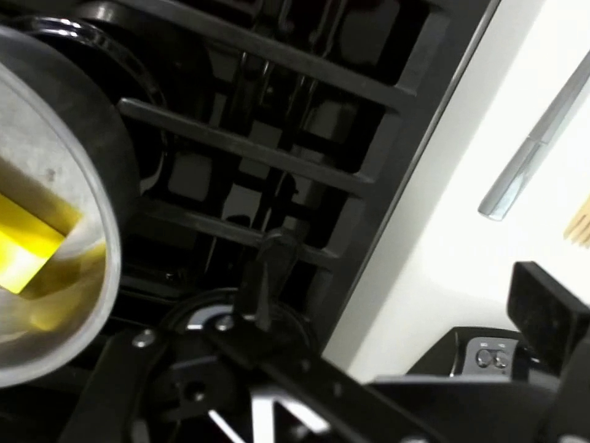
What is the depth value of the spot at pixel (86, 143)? around 16.3 centimetres
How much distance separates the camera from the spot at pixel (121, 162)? around 20.1 centimetres
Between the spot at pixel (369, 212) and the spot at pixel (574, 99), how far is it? around 14.0 centimetres
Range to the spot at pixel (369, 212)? around 25.7 centimetres
